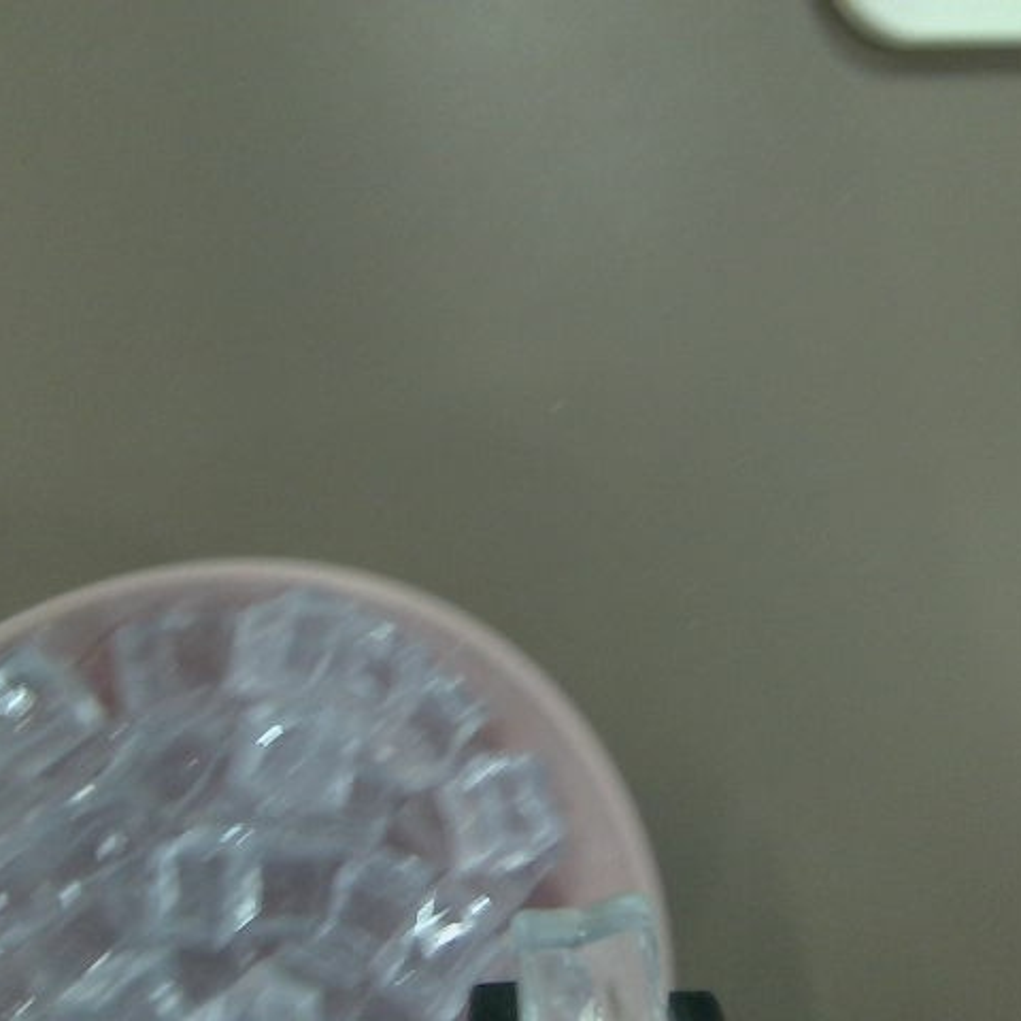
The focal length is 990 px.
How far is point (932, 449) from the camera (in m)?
0.41
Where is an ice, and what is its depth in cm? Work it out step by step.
Position in the image: (588, 962)
Opposite edges: (520, 969), (658, 956)
Span in pixels = sqrt((658 - 520)^2 + (969 - 956)^2) = 139 px
True span: about 2.1 cm
Depth = focal length * true span / span in pixels = 990 * 2.1 / 139 = 15.0 cm
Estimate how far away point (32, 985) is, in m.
0.23
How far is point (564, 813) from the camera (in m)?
0.25
